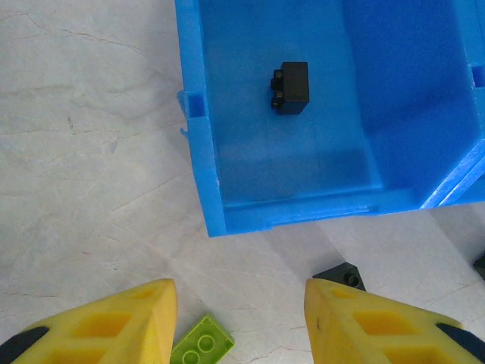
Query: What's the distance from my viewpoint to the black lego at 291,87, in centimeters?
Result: 22.3 centimeters.
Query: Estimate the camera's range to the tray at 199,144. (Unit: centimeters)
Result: 13.8 centimeters.
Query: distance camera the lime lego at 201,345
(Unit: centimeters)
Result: 22.6 centimeters.
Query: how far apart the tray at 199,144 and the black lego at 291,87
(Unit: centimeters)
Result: 11.7 centimeters.
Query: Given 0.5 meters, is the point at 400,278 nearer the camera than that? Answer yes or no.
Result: Yes.
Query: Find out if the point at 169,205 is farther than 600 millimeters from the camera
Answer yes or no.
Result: No.
